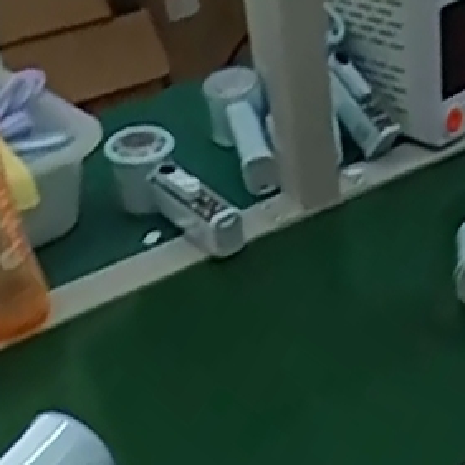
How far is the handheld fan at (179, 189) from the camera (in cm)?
78.5
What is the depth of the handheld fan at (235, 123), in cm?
85.9
